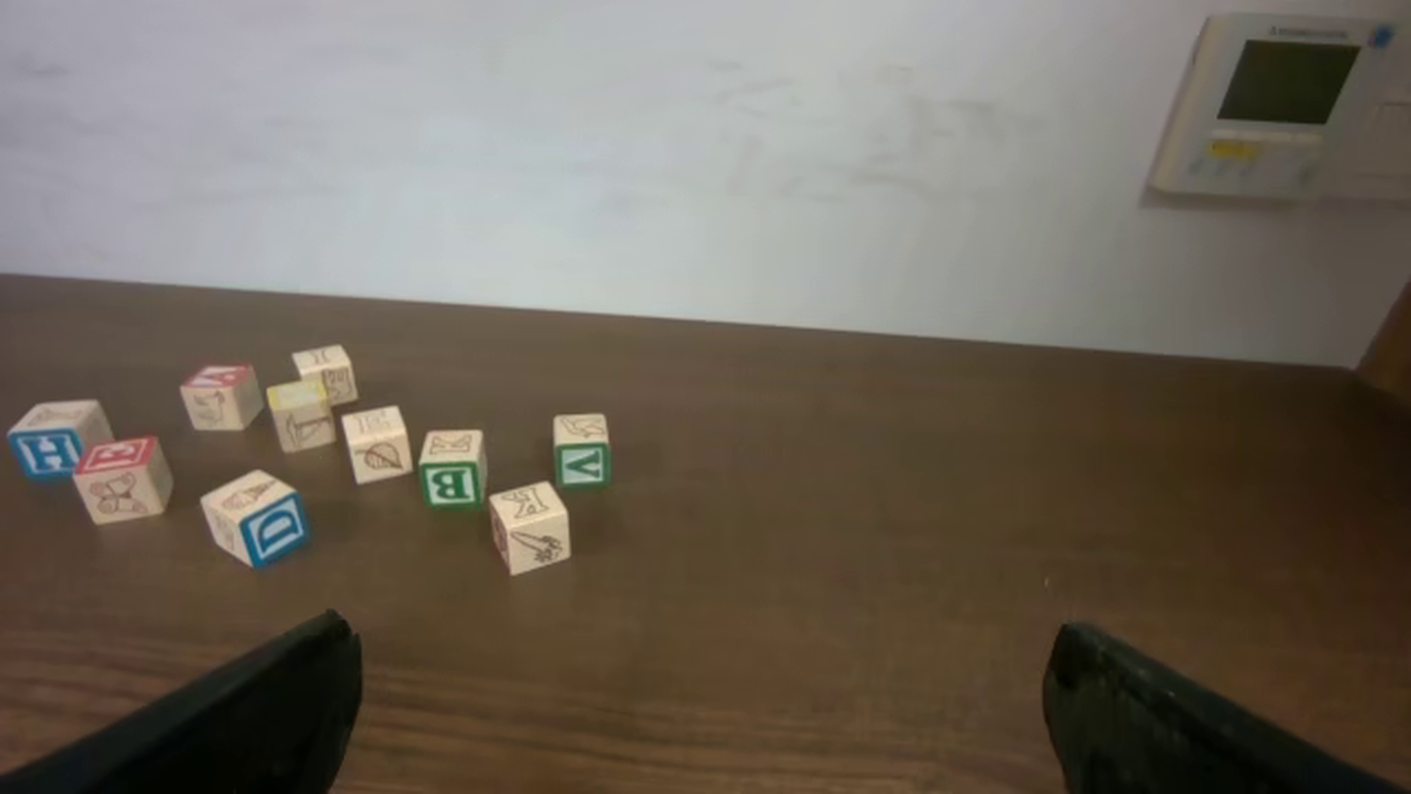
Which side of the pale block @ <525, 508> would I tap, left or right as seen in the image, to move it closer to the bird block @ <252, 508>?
right
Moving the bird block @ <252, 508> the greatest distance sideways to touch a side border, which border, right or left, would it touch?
right
